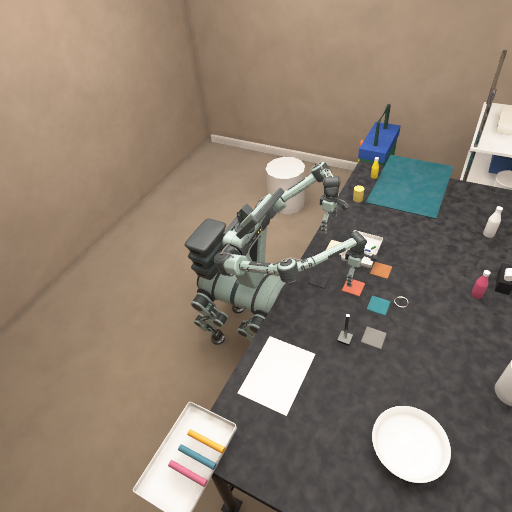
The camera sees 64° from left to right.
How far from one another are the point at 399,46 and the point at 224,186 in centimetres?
186.5

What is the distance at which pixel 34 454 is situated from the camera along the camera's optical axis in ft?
7.608

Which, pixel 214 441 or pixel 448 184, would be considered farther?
pixel 448 184

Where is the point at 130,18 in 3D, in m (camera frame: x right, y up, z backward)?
(-0.977, 1.849, -3.215)

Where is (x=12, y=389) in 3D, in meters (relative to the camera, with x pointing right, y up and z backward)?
(-1.545, -0.847, -2.620)

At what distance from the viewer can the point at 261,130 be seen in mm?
4238

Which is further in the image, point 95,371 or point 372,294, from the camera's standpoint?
point 95,371

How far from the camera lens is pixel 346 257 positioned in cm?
189.1

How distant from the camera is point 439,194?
244.4 centimetres

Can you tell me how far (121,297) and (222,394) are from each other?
5.469 ft

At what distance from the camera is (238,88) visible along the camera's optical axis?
403.0cm

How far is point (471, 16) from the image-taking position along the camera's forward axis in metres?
2.790

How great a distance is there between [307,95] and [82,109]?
191.5 cm

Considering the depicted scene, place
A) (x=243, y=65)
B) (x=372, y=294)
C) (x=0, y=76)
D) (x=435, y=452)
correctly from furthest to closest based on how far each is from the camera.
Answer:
(x=243, y=65) → (x=0, y=76) → (x=372, y=294) → (x=435, y=452)

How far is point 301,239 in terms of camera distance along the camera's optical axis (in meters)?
3.359

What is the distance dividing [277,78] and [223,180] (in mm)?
1055

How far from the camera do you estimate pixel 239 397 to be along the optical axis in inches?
65.75

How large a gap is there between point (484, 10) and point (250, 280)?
2399 mm

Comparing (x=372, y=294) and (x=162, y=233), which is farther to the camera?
(x=162, y=233)

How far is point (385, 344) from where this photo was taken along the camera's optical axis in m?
1.783

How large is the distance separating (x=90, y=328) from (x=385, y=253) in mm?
2056

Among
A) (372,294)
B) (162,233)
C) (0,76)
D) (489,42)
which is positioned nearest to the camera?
(372,294)

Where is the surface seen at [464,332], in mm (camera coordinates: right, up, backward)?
(905, -332, -1791)
